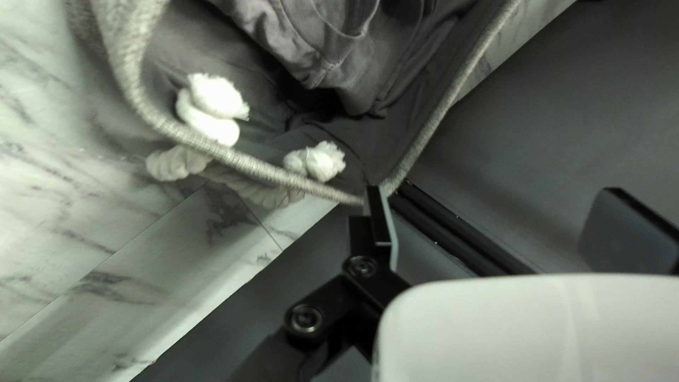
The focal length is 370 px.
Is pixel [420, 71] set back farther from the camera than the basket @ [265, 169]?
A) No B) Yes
B) Yes
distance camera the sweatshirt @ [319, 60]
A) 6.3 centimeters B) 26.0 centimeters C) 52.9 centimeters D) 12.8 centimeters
B) 26.0 centimeters
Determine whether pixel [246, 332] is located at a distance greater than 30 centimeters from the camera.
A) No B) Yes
B) Yes
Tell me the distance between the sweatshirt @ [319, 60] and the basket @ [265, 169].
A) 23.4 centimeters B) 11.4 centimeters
B) 11.4 centimeters
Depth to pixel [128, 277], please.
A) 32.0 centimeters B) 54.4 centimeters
A) 32.0 centimeters
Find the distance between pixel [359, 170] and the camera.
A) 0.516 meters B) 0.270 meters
B) 0.270 meters
